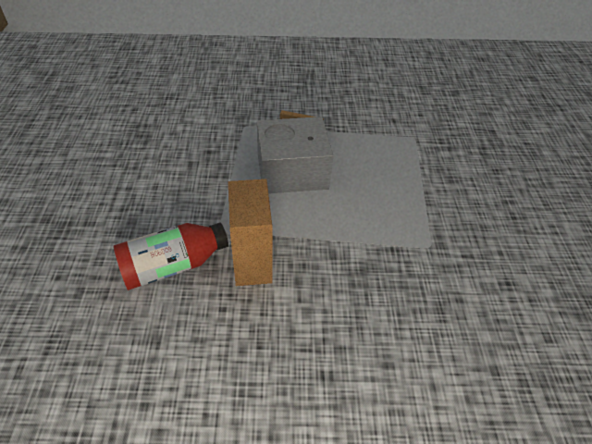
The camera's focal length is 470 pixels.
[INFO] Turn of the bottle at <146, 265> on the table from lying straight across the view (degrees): 25
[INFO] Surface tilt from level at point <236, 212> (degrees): 0
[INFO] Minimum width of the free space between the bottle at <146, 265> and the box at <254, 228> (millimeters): 5
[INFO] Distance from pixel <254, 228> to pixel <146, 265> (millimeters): 129
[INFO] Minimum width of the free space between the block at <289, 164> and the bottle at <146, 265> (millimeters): 92
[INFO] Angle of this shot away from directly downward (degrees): 41
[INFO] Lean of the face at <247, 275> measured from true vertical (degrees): 0
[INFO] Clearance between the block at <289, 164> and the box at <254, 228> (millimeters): 76
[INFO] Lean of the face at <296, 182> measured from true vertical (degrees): 0
